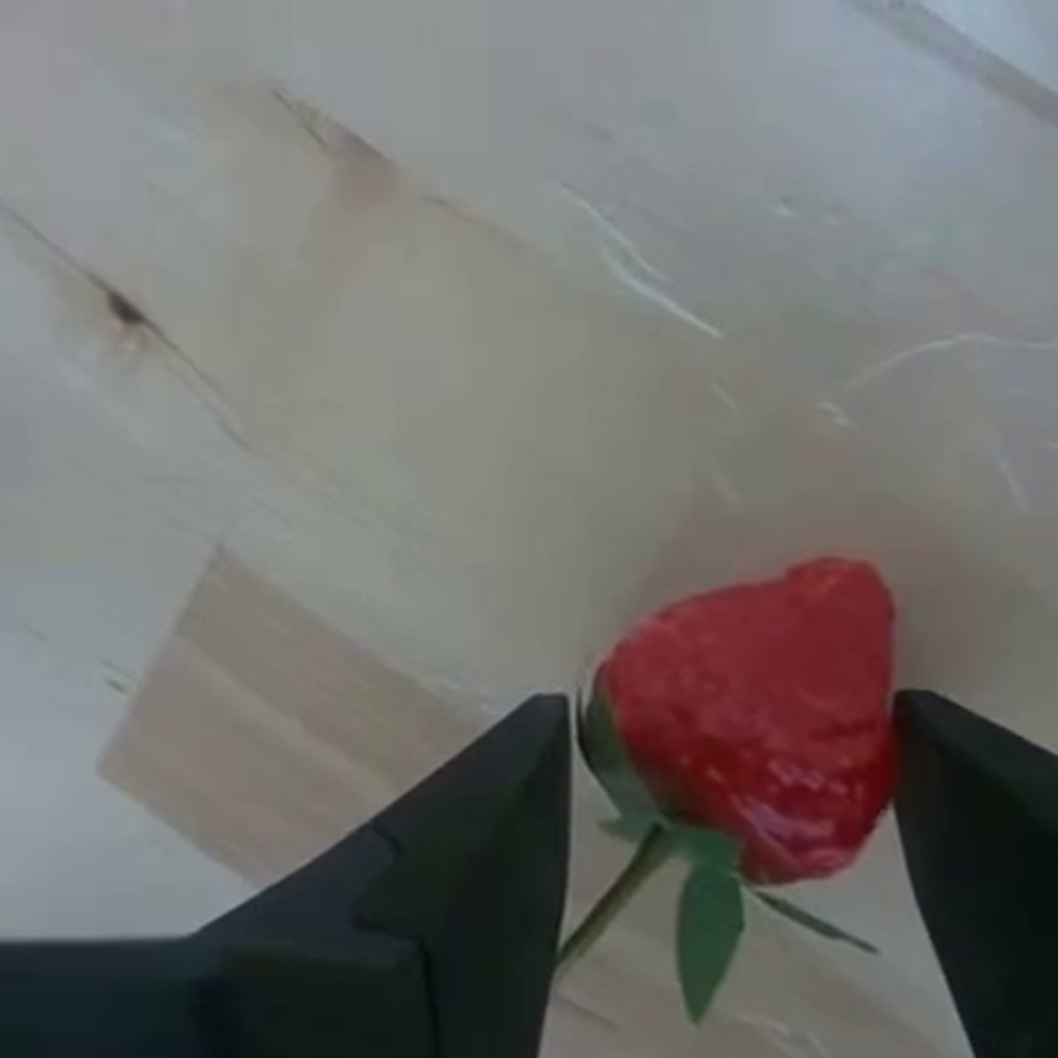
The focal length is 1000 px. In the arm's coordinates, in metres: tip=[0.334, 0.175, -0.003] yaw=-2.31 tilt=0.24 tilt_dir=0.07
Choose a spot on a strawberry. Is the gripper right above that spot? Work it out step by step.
Strawberry: pixel (740, 725)
Going straight down, the gripper lands at: (734, 726)
Gap right in the image ≈ 0.002 m
Gap up in the image ≈ 0.006 m
Image right, in the arm's axes = (cos(yaw), sin(yaw)) = (cos(-2.31), sin(-2.31)) = (-0.674, -0.739)
Image up, in the arm's axes = (-sin(yaw), cos(yaw)) = (0.739, -0.674)
Move = gap right · image right + gap up · image up = 0.002 · (-0.674, -0.739) + 0.006 · (0.739, -0.674) = (0.003, -0.006) m
Target = tip + move = (0.334, 0.175) + (0.003, -0.006) = (0.337, 0.169) m
Length of the move = √(0.003² + (-0.006)²) = 0.007 m
Lined up (within 0.02 m)? 0.007 < 0.02, so yes
